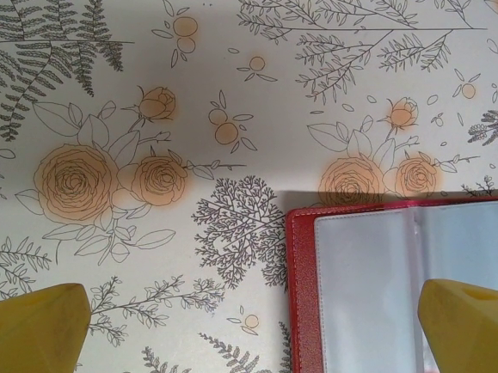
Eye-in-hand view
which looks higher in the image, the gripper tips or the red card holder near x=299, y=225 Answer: The red card holder near x=299, y=225.
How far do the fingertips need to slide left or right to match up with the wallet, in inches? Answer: Right 2.4 inches.
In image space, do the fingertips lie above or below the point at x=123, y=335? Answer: Above.
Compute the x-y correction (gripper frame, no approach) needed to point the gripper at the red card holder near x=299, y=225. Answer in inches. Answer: Right 1.0 inches, then down 1.2 inches.
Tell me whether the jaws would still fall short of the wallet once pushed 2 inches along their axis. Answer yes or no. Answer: Yes.
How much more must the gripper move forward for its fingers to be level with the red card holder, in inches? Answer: 3.1 inches.
